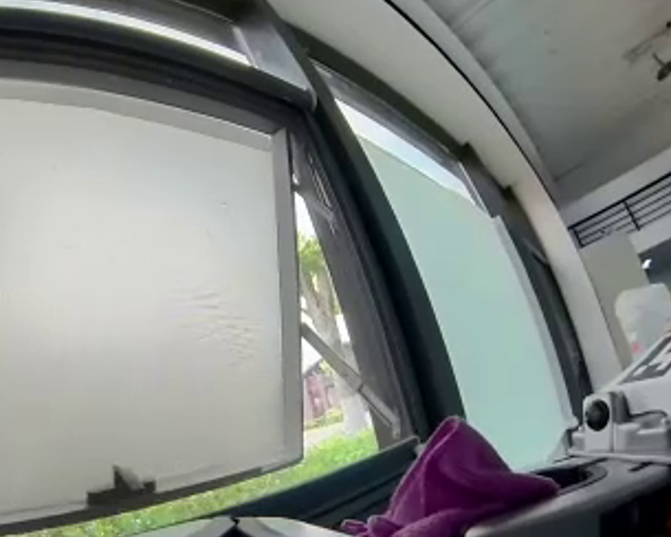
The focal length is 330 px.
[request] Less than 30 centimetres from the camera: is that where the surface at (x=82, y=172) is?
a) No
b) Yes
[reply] a
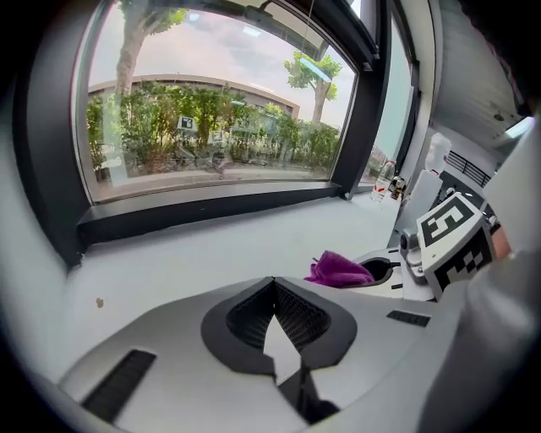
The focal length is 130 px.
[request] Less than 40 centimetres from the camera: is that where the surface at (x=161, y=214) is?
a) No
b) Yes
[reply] b
